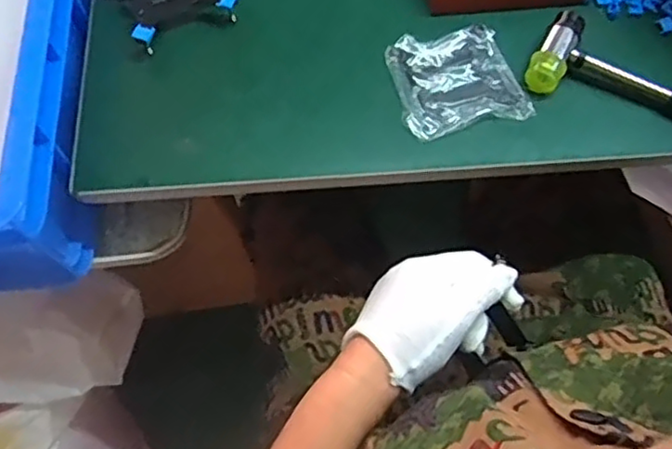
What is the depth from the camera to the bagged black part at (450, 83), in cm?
53.5
